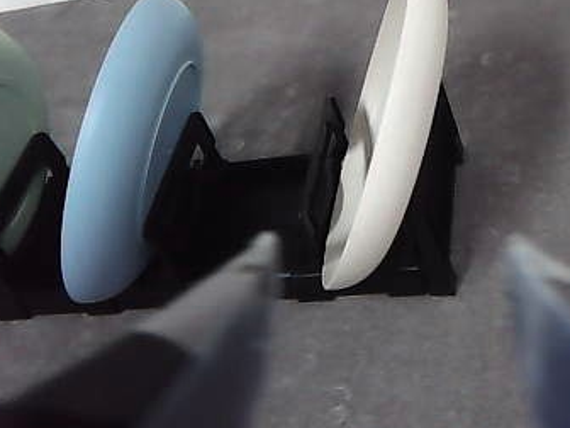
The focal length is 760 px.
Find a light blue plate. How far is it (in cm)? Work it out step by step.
Position in the image: (145, 97)
Edges: (79, 302), (176, 1)
Size in pixels = sqrt((176 - 79)**2 + (302 - 1)**2) = 316 px
Real size ~ 18.3 cm
Distance from the camera = focal length * real size / size in pixels = 760 * 18.3 / 316 = 44.0 cm
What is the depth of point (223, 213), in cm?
56.1
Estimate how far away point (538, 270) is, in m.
0.13
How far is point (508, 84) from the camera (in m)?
0.58
